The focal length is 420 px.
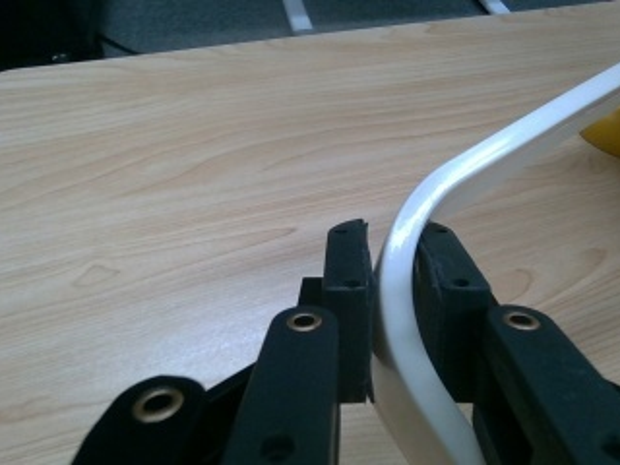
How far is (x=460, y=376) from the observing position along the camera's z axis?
0.077 metres

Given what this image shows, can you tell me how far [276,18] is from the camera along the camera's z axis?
1461 millimetres

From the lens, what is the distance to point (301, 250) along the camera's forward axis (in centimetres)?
22.7

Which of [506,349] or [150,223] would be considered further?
[150,223]

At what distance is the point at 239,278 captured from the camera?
0.716ft

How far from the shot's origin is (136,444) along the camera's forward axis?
53 mm

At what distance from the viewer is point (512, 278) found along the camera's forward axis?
0.217 meters

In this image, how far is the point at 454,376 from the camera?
77 mm

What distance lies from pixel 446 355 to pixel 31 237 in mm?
231

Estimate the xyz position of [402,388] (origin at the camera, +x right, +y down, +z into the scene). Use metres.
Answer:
(0.017, 0.029, 0.077)

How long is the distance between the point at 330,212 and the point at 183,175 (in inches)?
3.54

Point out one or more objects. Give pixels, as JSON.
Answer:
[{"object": "white band", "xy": [516, 146]}]

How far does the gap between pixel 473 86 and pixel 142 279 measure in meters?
0.259

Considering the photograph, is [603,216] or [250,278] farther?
[603,216]

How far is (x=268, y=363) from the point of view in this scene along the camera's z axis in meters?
0.062

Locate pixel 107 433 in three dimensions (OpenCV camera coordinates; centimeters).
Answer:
(-2.5, 2.5, 5.5)

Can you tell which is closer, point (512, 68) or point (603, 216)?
point (603, 216)

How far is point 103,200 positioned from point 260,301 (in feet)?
0.358
